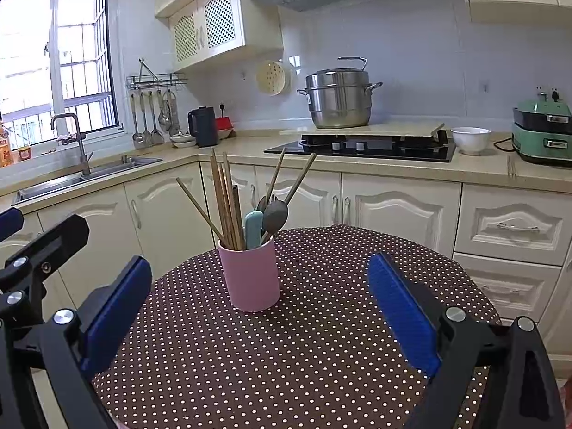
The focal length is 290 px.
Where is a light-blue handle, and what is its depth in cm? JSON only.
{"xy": [254, 220], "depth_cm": 34.0}
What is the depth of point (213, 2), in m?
1.47
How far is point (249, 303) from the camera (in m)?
0.39
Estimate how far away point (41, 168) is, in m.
1.34
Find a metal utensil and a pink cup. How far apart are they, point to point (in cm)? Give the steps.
Metal utensil: pixel (156, 137), depth ≈ 187.4 cm
Pink cup: pixel (251, 272), depth ≈ 38.3 cm
Offset in the image plane ≈ 81.3 cm
Depth offset = 187.4 − 38.3 = 149.1 cm
Total distance = √(offset in the image plane² + depth offset²) = √(81.3² + 149.1²) = 169.8 cm
